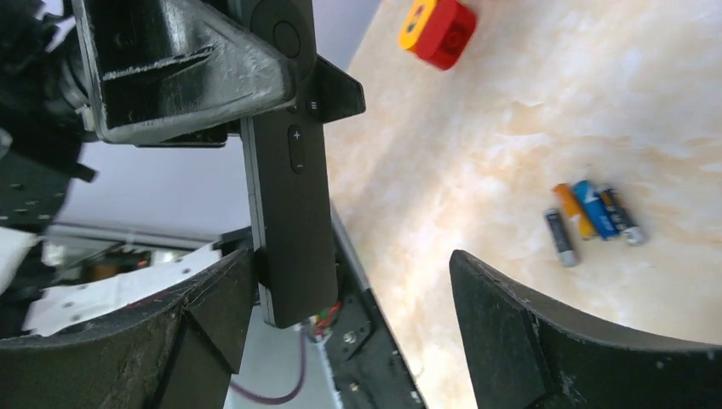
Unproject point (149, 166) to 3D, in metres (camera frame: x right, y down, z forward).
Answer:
(-0.360, -0.069, 0.621)

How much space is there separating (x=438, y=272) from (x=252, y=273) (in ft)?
0.805

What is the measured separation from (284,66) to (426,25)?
30.6 cm

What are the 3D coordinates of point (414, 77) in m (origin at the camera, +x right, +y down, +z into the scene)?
(0.062, -0.152, 0.431)

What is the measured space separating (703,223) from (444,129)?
0.222 m

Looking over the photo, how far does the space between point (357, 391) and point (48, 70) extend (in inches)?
15.26

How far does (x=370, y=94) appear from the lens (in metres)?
0.500

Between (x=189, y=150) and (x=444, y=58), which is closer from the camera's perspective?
(x=444, y=58)

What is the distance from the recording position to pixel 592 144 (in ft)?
0.840

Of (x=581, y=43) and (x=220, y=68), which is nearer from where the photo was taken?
(x=220, y=68)

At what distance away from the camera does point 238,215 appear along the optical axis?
75.8 cm

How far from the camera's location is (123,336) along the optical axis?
6.6cm

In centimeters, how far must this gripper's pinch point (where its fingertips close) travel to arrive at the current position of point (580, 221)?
17.9

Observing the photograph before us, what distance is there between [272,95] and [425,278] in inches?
11.11

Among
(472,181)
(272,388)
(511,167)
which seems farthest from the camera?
(272,388)

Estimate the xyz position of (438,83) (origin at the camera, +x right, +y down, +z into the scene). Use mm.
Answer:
(83, -133, 395)

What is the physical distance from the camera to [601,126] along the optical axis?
252 millimetres

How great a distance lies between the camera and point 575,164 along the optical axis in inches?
10.35

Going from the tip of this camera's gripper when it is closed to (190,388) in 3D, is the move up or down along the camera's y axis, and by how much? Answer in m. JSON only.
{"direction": "down", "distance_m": 0.024}

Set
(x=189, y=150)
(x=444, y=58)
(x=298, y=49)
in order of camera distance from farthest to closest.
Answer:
1. (x=189, y=150)
2. (x=444, y=58)
3. (x=298, y=49)

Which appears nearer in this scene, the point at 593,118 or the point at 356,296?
the point at 593,118

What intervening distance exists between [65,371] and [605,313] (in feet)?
0.891

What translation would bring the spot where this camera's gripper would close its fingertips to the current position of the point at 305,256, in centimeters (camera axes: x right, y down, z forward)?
(-2.0, 0.0, 0.7)

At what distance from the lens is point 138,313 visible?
0.269 feet

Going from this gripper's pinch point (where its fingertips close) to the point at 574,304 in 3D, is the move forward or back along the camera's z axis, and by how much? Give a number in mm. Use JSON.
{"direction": "forward", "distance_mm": 99}

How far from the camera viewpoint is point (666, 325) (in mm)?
207

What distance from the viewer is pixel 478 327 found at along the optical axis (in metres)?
0.113
